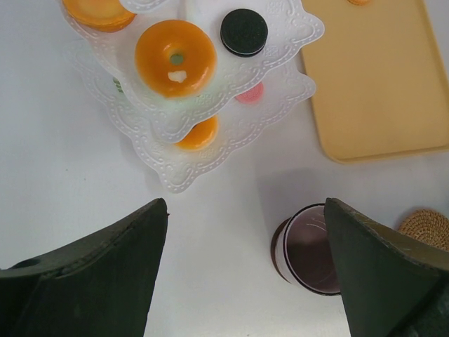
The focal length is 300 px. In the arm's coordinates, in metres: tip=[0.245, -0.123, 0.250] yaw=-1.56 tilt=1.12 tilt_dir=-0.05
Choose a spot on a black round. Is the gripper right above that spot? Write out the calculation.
Black round: at (244, 28)
Going straight down, the gripper lands at: (223, 228)
Gap right in the picture: about 0.010 m
Gap up in the picture: about 0.181 m
Picture right, in the arm's axes = (cos(yaw), sin(yaw)) = (cos(-1.56), sin(-1.56)) = (0.011, -1.000)
Picture up, in the arm's axes = (-sin(yaw), cos(yaw)) = (1.000, 0.011)
Move = gap right * picture right + gap up * picture up = 0.010 * (0.011, -1.000) + 0.181 * (1.000, 0.011) = (0.181, -0.008) m
New position = tip + move = (0.245, -0.123) + (0.181, -0.008) = (0.426, -0.131) m
Distance to move = sqrt(0.181^2 + (-0.008)^2) = 0.181 m
Lined up (within 0.02 m)? 0.181 >= 0.02, so no
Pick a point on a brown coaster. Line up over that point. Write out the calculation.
Brown coaster: at (426, 226)
Going straight down, the gripper lands at: (223, 228)
Gap right in the picture: about 0.278 m
Gap up in the picture: about 0.003 m
Picture right, in the arm's axes = (cos(yaw), sin(yaw)) = (cos(-1.56), sin(-1.56)) = (0.011, -1.000)
Picture up, in the arm's axes = (-sin(yaw), cos(yaw)) = (1.000, 0.011)
Move = gap right * picture right + gap up * picture up = 0.278 * (0.011, -1.000) + 0.003 * (1.000, 0.011) = (0.006, -0.278) m
New position = tip + move = (0.245, -0.123) + (0.006, -0.278) = (0.251, -0.401) m
Distance to move = sqrt(0.006^2 + (-0.278)^2) = 0.278 m
Already lined up (within 0.02 m)? 0.278 >= 0.02, so no
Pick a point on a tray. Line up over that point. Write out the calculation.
Tray: at (386, 115)
Going straight down, the gripper lands at: (223, 228)
Gap right in the picture: about 0.237 m
Gap up in the picture: about 0.164 m
Picture right, in the arm's axes = (cos(yaw), sin(yaw)) = (cos(-1.56), sin(-1.56)) = (0.011, -1.000)
Picture up, in the arm's axes = (-sin(yaw), cos(yaw)) = (1.000, 0.011)
Move = gap right * picture right + gap up * picture up = 0.237 * (0.011, -1.000) + 0.164 * (1.000, 0.011) = (0.167, -0.235) m
New position = tip + move = (0.245, -0.123) + (0.167, -0.235) = (0.412, -0.358) m
Distance to move = sqrt(0.167^2 + (-0.235)^2) = 0.288 m
Already lined up (within 0.02 m)? 0.288 >= 0.02, so no
